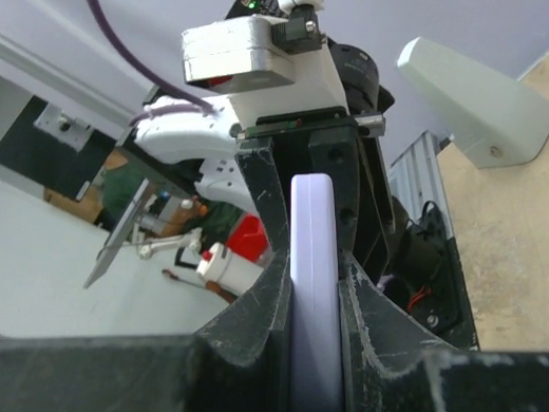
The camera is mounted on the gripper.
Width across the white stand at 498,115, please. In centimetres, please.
Around 9.5 centimetres.
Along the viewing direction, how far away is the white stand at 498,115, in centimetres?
Around 55.0 centimetres.
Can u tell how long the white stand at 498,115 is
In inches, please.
Around 7.3 inches.
